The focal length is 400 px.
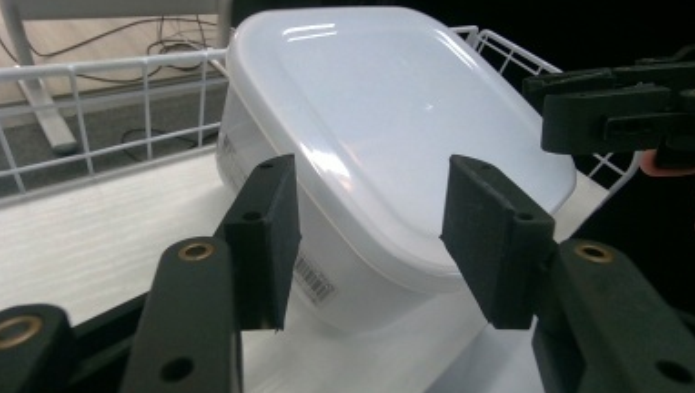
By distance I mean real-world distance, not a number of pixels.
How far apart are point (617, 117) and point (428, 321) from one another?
280 millimetres

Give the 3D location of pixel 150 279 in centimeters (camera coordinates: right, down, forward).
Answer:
(-17.8, 7.5, 35.3)

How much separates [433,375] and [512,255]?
30.5 centimetres

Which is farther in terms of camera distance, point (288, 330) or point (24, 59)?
point (24, 59)

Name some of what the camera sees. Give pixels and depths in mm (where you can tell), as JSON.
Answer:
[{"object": "white wire basket", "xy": [77, 70]}, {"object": "container", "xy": [388, 117], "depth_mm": 274}]

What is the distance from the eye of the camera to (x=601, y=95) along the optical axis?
0.154 metres

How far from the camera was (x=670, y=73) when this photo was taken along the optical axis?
0.181 m

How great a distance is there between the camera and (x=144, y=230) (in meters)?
0.387

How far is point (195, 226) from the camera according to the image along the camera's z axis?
405mm

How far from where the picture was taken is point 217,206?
0.432 metres

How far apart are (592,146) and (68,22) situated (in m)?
2.162

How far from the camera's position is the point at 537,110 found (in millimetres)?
194

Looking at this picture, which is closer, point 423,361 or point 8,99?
point 423,361

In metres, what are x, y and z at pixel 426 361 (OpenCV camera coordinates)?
(0.072, 0.149, 0.356)

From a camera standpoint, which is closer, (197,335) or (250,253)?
(197,335)

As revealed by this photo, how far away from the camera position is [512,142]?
303 mm

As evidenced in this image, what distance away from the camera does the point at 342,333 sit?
352mm

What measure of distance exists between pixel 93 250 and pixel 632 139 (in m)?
0.405
